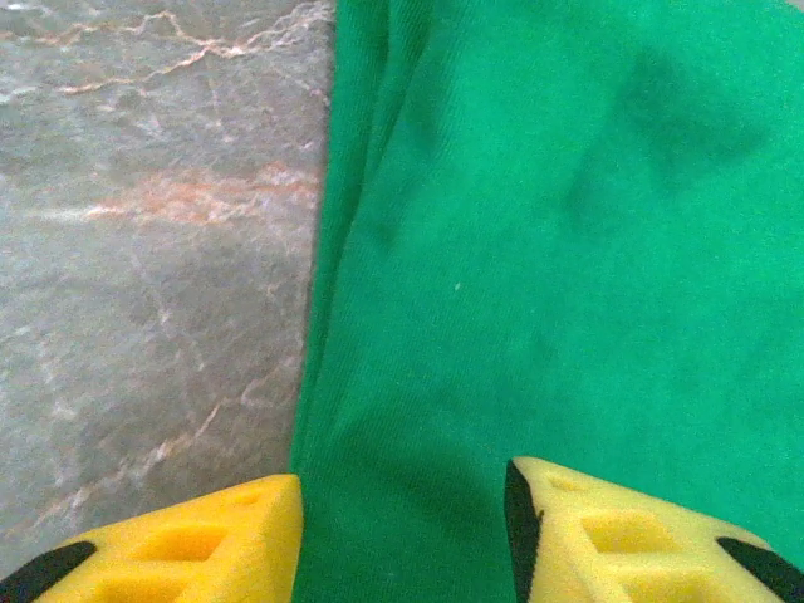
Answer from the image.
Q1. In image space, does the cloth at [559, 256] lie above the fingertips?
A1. yes

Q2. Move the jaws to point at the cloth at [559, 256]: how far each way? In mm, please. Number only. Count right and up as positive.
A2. (39, 29)

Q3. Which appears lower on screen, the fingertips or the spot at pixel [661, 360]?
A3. the fingertips

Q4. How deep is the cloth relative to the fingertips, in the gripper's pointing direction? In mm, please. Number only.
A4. 47

